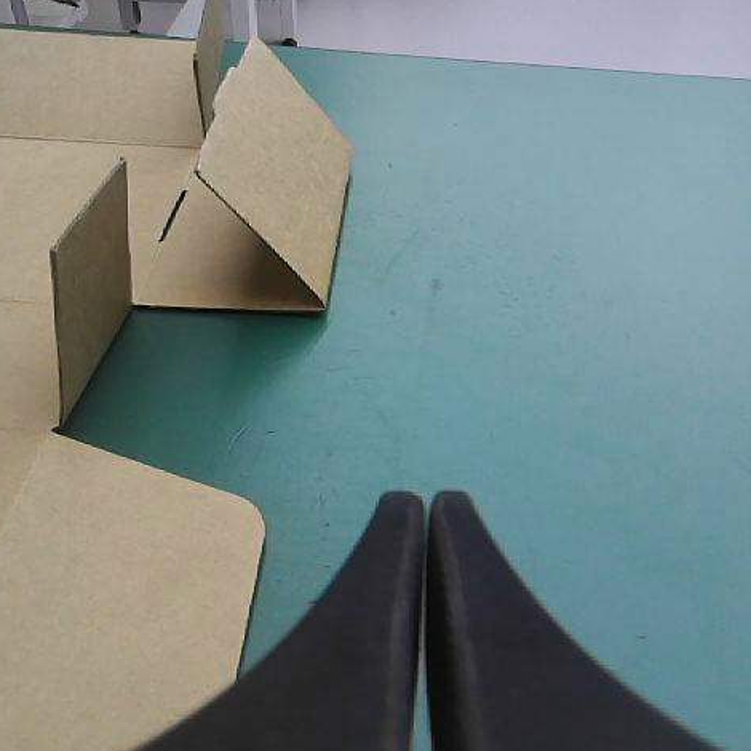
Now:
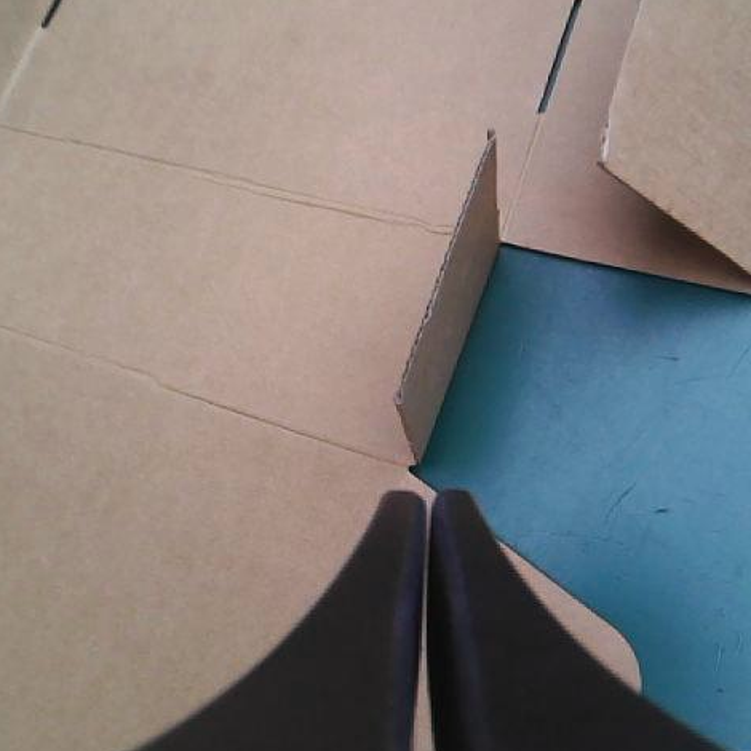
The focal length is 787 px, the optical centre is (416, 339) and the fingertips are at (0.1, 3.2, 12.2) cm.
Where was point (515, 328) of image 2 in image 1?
[146, 352]
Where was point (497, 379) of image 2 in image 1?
[133, 381]
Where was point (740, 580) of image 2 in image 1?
[331, 458]
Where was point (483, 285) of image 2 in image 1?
[119, 321]
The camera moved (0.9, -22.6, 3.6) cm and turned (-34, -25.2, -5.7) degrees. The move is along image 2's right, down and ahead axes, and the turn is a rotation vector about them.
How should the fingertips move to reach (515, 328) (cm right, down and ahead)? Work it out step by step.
Match in image 1: (146, 352)
Lens distortion: small
Corrected for the turn = (146, 352) rotated by (34, 25.2, 5.7) degrees = (523, -181)
Shift in y = -181 - 328 = -509 px
Pixels from centre = -181 - 339 = -520 px
Depth = (focal length · move down - pixels from centre · move ahead) / shift = (787 · (-22.6) - (-520) · 3.6) / (-509) = (-17786.2 - (-1872)) / (-509) = -15914.2 / (-509) = 31.3 cm
Right of the camera = (x - centre x) · depth / focal length = (515 - 416) · 31.3 / 787 = 3.9 cm
Down from the camera = (y - centre y) · depth / focal length = (328 - 339) · 31.3 / 787 = -0.4 cm
Offset = (right, down, depth) - fingertips = (3.9, -0.4, 31.3) - (0.1, 3.2, 12.2) = (3.8, -3.6, 19.1) cm
Would closing now pinch that exact spot? no
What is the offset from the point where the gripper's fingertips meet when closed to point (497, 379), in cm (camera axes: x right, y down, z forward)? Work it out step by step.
Match in image 1: (133, 381)
Lens distortion: small
Corrected for the turn = (133, 381) rotated by (34, 25.2, 5.7) degrees = (508, -142)
Shift in y = -142 - 379 = -521 px
Pixels from centre = -142 - 339 = -481 px
Depth = (focal length · move down - pixels from centre · move ahead) / shift = (787 · (-22.6) - (-481) · 3.6) / (-521) = (-17786.2 - (-1731.6)) / (-521) = -16054.6 / (-521) = 30.8 cm
Right of the camera = (x - centre x) · depth / focal length = (497 - 416) · 30.8 / 787 = 3.2 cm
Down from the camera = (y - centre y) · depth / focal length = (379 - 339) · 30.8 / 787 = 1.6 cm
Offset = (right, down, depth) - fingertips = (3.2, 1.6, 30.8) - (0.1, 3.2, 12.2) = (3.1, -1.6, 18.6) cm
Would closing now pinch that exact spot? no
